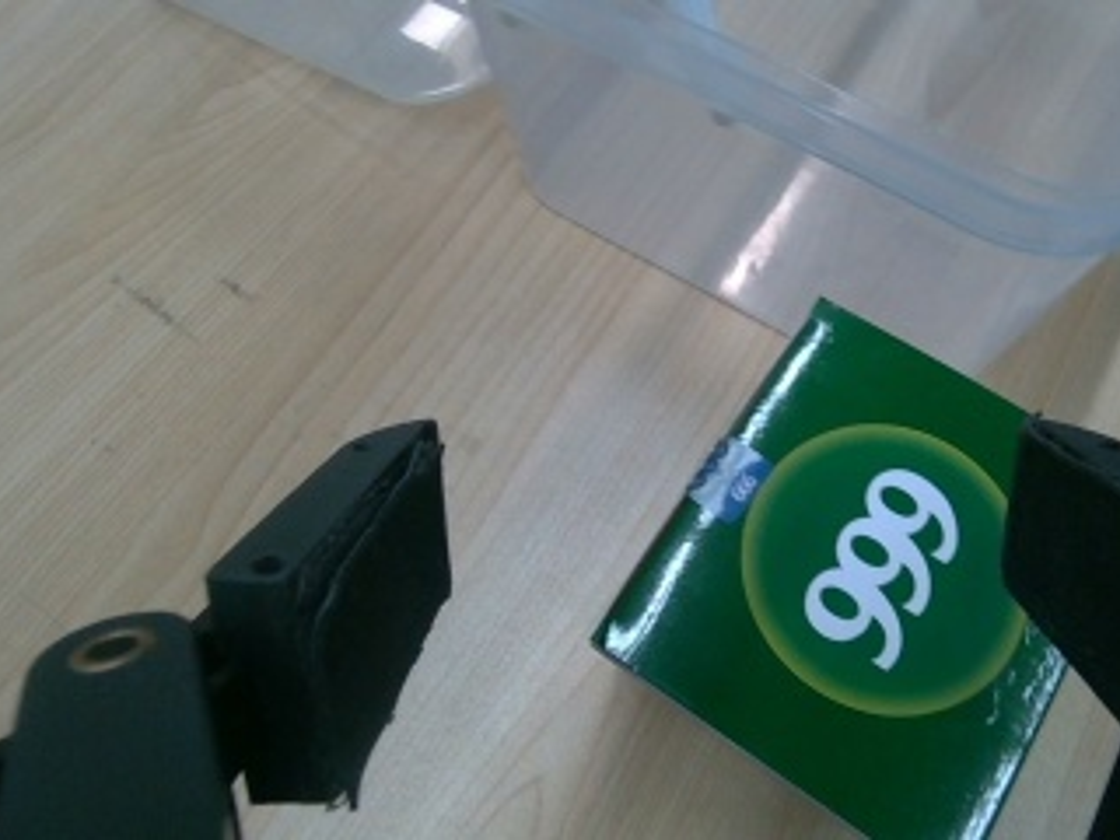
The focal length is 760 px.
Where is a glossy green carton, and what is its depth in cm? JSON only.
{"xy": [813, 614], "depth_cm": 14.0}
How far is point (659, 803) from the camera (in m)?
0.200
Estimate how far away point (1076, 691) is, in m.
0.206
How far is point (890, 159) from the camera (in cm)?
15.3
